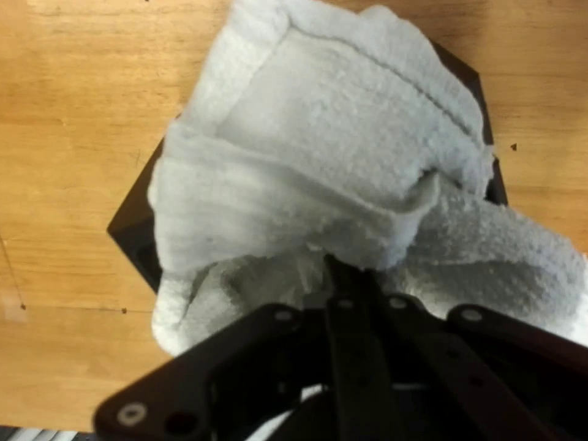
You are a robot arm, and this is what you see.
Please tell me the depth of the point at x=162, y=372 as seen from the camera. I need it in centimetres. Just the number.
9.6
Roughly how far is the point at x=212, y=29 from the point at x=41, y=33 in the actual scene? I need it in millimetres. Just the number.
105
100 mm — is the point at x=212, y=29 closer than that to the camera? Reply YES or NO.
NO
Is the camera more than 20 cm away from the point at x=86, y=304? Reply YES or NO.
YES
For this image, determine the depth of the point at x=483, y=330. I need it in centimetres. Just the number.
11.7
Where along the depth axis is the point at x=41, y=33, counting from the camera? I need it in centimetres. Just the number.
26.3
